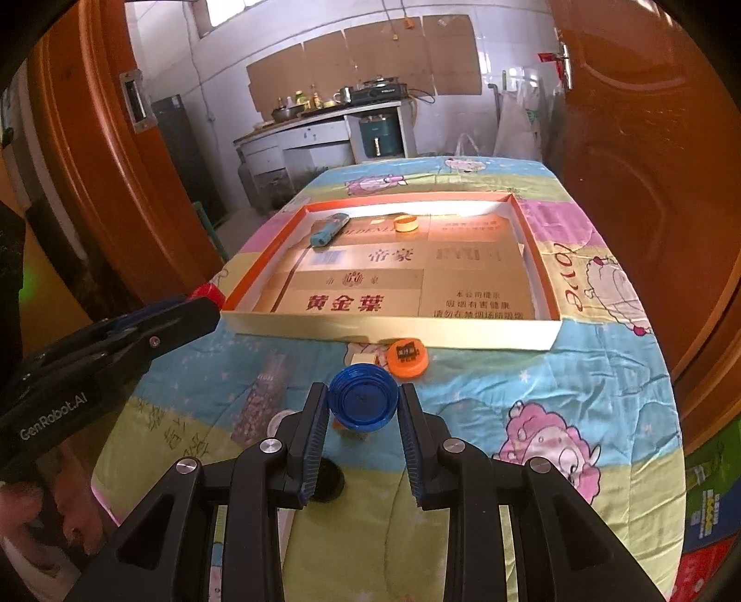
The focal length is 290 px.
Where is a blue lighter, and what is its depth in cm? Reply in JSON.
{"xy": [327, 229], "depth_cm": 36.0}
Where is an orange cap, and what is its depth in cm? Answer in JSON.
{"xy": [408, 355], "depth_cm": 20.4}
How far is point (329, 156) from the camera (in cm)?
185.8
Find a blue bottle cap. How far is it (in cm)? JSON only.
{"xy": [364, 404], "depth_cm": 11.9}
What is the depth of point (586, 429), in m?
0.14
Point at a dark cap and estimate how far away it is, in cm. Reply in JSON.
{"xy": [330, 482], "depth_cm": 15.1}
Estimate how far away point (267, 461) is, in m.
0.07
